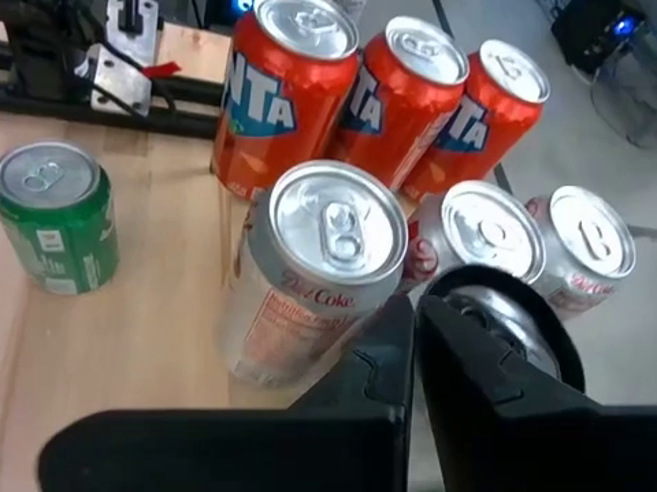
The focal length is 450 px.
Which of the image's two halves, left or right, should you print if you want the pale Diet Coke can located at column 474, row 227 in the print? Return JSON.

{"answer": "right"}

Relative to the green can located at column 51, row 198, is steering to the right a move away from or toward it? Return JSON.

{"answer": "away from"}

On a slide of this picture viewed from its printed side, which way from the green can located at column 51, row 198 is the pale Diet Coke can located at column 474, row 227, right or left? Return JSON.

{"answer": "right"}

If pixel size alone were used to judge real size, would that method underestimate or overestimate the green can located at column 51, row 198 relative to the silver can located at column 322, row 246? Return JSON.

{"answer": "underestimate"}

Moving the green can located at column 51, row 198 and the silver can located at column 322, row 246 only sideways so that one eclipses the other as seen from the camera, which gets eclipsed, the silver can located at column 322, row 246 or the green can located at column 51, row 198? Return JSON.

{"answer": "the green can"}

